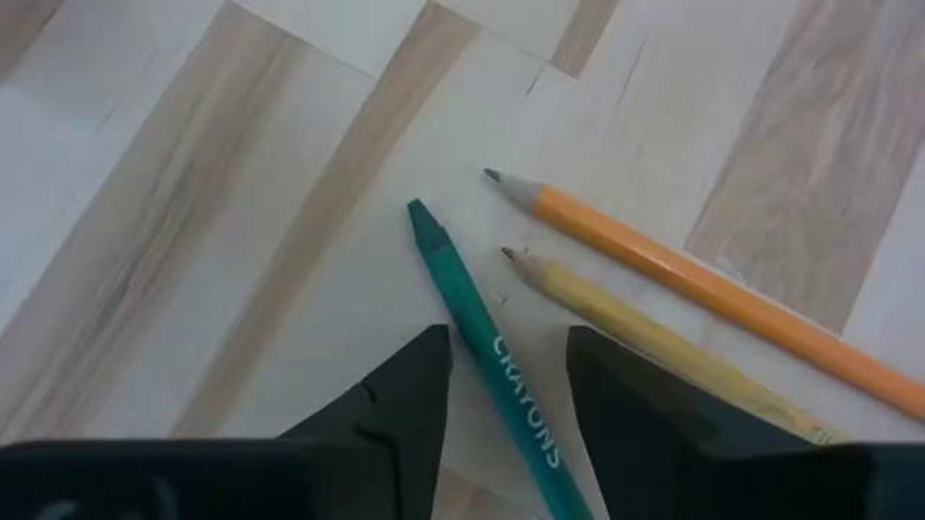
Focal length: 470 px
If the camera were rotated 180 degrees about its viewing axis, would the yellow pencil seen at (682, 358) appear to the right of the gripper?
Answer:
No.
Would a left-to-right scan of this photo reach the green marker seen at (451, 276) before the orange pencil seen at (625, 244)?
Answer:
Yes.
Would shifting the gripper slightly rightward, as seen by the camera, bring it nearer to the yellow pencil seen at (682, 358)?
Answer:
Yes.
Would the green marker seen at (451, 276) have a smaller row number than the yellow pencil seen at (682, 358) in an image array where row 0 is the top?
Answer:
Yes.
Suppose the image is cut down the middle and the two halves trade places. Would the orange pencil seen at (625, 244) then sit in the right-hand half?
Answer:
No.
